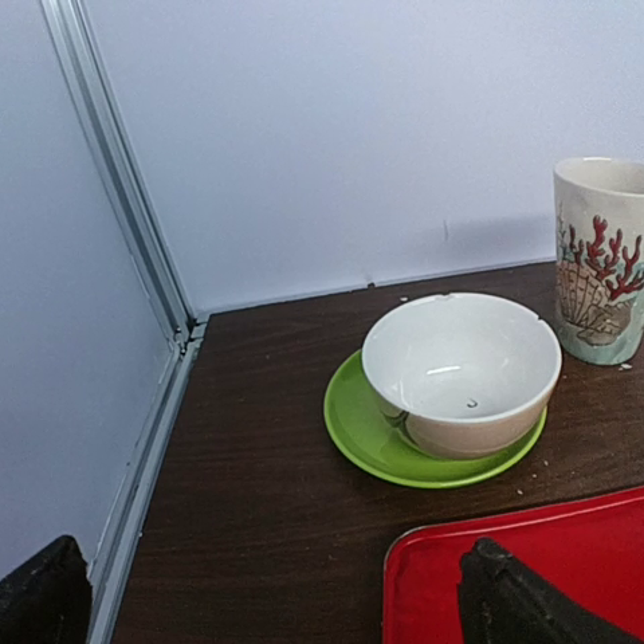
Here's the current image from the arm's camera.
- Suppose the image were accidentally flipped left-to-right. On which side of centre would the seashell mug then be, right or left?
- left
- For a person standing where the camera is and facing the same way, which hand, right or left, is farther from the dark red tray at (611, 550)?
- left
